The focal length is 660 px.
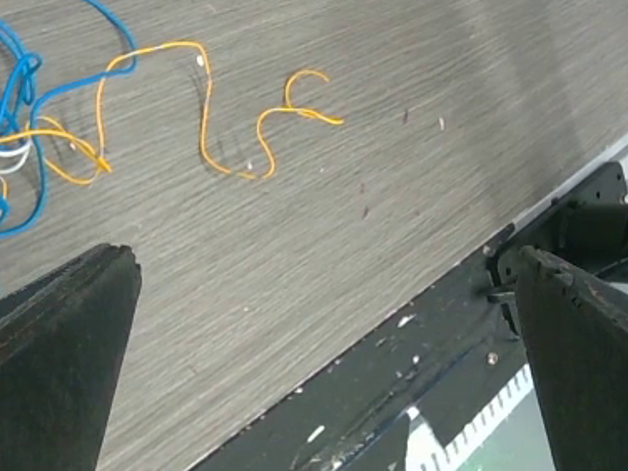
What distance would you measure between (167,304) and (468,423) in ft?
0.817

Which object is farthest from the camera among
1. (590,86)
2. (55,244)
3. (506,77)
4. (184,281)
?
(590,86)

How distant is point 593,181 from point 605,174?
23mm

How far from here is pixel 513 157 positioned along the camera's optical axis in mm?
500

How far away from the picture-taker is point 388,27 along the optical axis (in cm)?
41.7

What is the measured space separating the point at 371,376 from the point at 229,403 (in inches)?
3.96

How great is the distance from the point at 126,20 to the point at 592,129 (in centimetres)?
42.4

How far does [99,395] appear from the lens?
5.13 inches

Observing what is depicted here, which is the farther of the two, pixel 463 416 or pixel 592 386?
pixel 463 416

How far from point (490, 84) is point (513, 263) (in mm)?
135

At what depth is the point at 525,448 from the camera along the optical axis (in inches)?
20.19

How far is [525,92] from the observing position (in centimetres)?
50.7

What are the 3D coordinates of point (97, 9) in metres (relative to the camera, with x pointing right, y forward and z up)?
(-0.102, 0.306, 0.107)

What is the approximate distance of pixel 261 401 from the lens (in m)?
0.369

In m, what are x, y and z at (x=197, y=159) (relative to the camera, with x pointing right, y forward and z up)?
(-0.060, 0.341, 0.040)

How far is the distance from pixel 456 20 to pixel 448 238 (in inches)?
6.12

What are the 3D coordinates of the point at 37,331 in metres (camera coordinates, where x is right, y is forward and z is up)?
(-0.042, 0.103, -0.014)

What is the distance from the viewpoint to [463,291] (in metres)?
0.468

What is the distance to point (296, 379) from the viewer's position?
383 mm

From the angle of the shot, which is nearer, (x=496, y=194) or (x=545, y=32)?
(x=496, y=194)

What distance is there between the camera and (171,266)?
0.335 metres

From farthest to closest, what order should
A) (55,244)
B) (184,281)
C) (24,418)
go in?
(184,281) → (55,244) → (24,418)

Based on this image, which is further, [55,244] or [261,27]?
[261,27]
